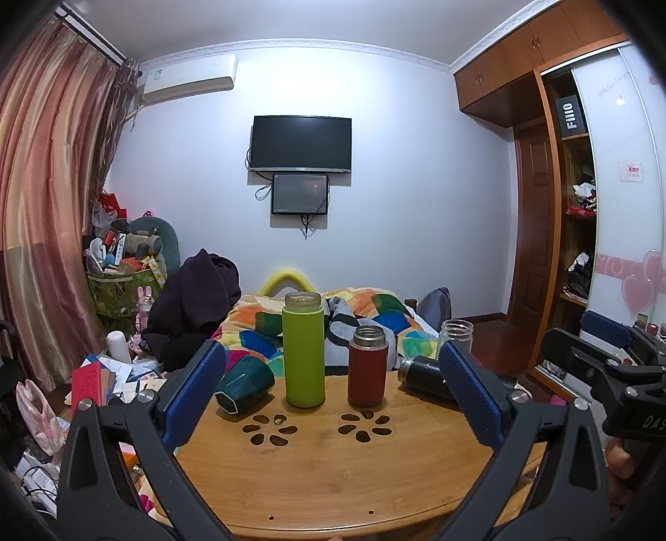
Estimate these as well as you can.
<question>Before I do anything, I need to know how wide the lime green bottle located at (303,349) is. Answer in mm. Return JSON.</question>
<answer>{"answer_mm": 61}</answer>
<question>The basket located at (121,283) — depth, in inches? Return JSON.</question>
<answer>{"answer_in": 49}</answer>
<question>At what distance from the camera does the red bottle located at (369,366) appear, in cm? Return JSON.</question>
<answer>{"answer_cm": 36}</answer>
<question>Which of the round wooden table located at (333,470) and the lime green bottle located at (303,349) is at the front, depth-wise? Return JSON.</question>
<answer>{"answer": "round wooden table"}</answer>
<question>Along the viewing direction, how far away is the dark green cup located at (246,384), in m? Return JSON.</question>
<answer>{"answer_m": 0.34}</answer>
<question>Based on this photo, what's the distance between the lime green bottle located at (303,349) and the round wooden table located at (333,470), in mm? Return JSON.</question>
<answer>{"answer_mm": 177}</answer>
